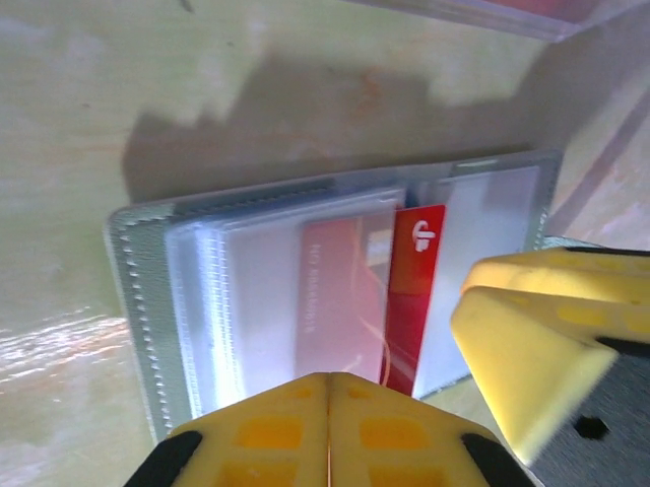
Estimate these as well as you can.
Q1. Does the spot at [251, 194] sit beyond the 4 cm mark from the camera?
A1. yes

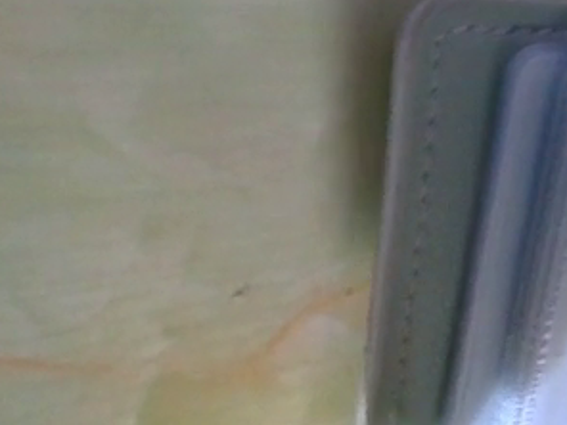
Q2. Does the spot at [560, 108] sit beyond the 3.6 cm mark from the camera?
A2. yes

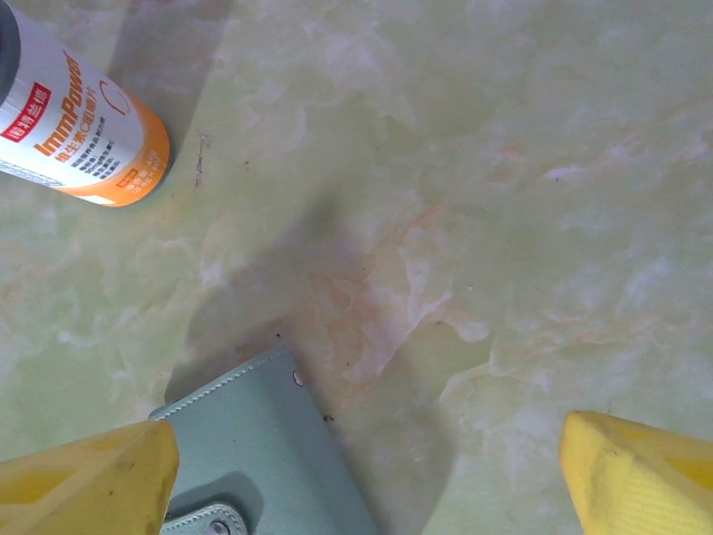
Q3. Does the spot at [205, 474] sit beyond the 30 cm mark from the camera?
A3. no

